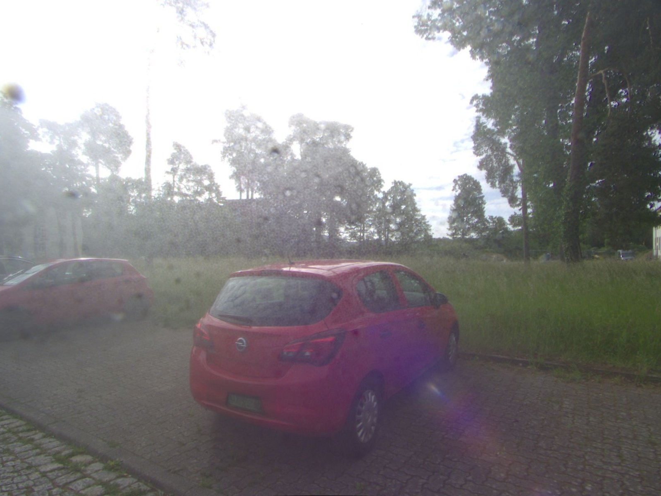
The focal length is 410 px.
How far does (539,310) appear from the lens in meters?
6.37

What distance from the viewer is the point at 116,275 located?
10546mm

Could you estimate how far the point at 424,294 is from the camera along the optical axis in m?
4.75

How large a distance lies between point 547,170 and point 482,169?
22.7 metres

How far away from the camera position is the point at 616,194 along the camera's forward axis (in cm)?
1732

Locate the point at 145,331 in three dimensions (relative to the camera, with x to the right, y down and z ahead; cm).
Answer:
(-380, 164, 821)

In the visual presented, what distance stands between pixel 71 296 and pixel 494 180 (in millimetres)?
43593

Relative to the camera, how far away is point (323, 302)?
3.08 m

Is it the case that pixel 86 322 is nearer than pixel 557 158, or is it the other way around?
pixel 86 322

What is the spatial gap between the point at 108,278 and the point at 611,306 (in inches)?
385

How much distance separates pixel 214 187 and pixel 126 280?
6397cm

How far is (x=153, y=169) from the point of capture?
25.7 metres

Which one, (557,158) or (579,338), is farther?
(557,158)

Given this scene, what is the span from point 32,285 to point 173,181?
242ft

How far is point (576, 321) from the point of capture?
19.3ft

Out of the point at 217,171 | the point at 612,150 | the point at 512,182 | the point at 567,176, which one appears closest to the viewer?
the point at 612,150

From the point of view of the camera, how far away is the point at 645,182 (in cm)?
1769

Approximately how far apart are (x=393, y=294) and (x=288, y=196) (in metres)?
68.0

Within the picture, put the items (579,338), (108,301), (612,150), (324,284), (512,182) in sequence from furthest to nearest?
(512,182) > (612,150) > (108,301) > (579,338) > (324,284)

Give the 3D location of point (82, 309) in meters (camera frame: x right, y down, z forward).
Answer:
(-5.32, 1.27, 8.54)

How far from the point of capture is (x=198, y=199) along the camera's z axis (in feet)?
248

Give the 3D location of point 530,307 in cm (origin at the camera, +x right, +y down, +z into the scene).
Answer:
(323, 93, 662)

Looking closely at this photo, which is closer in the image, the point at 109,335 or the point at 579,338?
the point at 579,338
